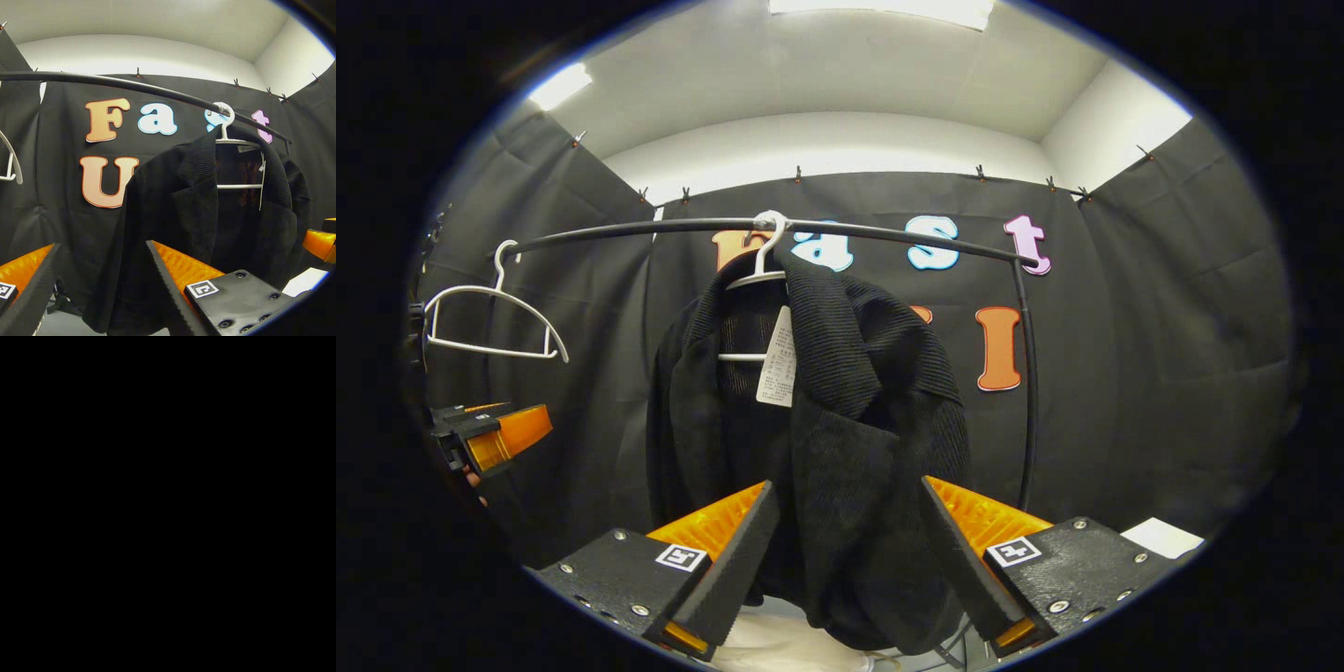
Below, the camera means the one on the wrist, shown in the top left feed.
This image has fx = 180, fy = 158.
### Find the depth of the black rail near (93, 80).
[A] 12.3 cm
[B] 22.3 cm
[B]

### What's the camera depth reading for the surface at (84, 160)?
[A] 188.1 cm
[B] 876.8 cm
[C] 87.1 cm
[D] 406.1 cm
[C]

### Compute the depth of the surface at (150, 186) in camera coordinates.
[A] 176.4 cm
[B] 81.5 cm
[C] 37.7 cm
[D] 17.4 cm
[C]

### What's the distance from my viewpoint to the surface at (181, 86)?
[A] 49.3 cm
[B] 105.6 cm
[B]

### how far past the surface at (45, 164) is the surface at (225, 71), depth-wise
[A] 124.5 cm
[B] 273.3 cm
[C] 56.7 cm
[C]

### Need depth of the surface at (7, 285) from the camera.
[A] 1.3 cm
[B] 4.2 cm
[C] 2.3 cm
[D] 0.7 cm
[B]

